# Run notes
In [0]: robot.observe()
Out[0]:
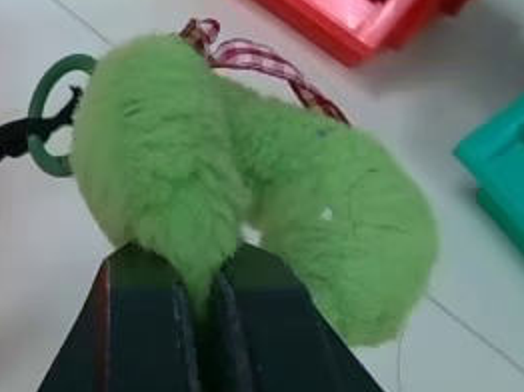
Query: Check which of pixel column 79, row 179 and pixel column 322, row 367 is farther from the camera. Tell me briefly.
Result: Pixel column 79, row 179, I'd say.
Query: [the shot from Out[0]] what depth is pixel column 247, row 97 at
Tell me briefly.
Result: That's 0.122 m.
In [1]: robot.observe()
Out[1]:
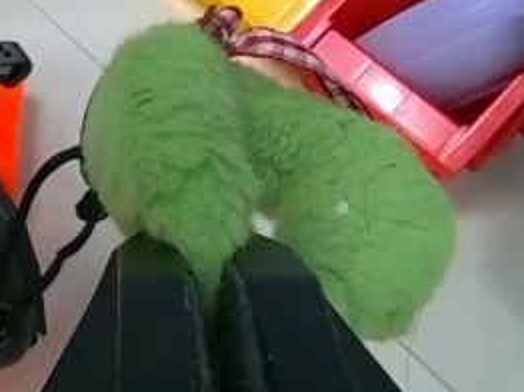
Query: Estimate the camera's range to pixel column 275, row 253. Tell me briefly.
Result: About 0.090 m.
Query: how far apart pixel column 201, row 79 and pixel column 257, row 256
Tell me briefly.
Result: Roughly 0.028 m.
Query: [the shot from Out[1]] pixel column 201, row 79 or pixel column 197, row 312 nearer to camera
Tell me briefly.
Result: Pixel column 197, row 312, by the look of it.
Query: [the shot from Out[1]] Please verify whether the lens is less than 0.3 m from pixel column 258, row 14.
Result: No.
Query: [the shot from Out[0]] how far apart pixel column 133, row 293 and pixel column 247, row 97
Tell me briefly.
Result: It comes to 0.051 m.
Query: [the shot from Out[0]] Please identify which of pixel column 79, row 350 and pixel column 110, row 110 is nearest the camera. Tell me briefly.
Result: The nearer one is pixel column 79, row 350.
